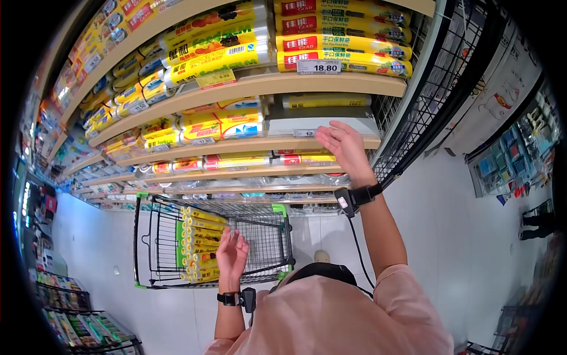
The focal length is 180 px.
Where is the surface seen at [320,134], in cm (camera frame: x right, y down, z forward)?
(7.0, -12.4, 43.0)

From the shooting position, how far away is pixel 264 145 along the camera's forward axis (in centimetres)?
68.3

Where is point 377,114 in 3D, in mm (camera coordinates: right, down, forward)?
(309, -255, 565)

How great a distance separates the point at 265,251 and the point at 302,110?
819 millimetres

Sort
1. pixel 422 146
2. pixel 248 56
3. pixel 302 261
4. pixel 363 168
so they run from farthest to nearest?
pixel 302 261
pixel 422 146
pixel 363 168
pixel 248 56

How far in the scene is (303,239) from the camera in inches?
59.07

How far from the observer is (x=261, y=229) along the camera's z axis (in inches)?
43.69

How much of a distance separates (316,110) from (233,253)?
526mm

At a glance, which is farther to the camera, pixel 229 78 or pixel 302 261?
pixel 302 261

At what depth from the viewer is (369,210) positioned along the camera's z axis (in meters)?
0.362

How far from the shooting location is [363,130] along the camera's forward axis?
1.781 feet

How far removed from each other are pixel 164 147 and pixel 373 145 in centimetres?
74.3

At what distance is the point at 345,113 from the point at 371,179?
1.027 ft

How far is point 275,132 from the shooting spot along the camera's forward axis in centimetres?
54.4

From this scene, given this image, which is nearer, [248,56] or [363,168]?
[248,56]

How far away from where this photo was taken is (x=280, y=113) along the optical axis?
1.944 ft

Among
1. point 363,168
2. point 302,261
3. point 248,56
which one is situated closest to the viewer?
point 248,56

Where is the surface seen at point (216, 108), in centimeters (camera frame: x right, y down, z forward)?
(-23.4, -24.3, 50.2)

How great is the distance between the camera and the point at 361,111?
22.45 inches

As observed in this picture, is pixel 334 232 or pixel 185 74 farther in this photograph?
pixel 334 232

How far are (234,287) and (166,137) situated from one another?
0.561 metres

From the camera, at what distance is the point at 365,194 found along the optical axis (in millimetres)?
367

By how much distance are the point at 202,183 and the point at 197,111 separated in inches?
22.55
